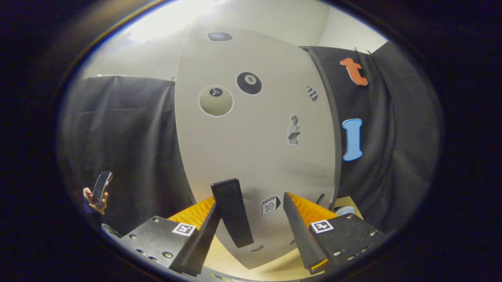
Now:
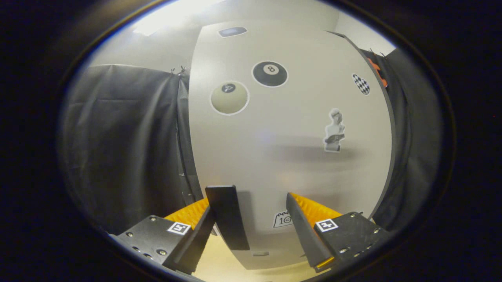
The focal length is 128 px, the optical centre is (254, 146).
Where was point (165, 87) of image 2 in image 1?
[168, 94]
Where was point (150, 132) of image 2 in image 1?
[157, 134]
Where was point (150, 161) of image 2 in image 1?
[158, 160]
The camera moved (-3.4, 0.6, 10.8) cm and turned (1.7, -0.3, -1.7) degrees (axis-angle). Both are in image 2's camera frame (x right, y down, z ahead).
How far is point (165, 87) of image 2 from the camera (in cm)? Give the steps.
Match in image 1: (168, 94)
Lens distortion: too large to triangulate
Estimated depth ≈ 52.3 cm
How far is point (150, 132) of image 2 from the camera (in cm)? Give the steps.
Match in image 1: (157, 134)
Lens distortion: too large to triangulate
Estimated depth ≈ 45.6 cm
